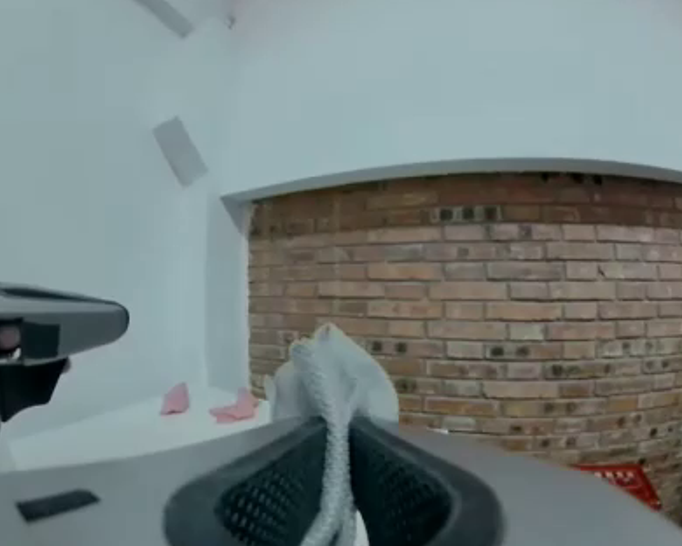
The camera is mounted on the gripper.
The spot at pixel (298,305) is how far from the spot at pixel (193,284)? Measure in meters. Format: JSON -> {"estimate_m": 0.371}
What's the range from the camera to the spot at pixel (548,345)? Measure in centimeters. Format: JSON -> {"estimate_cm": 63.7}
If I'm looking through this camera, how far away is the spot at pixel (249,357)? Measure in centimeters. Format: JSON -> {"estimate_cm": 97.2}
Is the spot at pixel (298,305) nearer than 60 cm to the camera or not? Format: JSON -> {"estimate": false}
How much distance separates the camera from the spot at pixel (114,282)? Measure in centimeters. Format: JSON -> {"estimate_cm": 64.0}
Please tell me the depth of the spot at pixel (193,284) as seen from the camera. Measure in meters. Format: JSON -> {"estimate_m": 0.826}
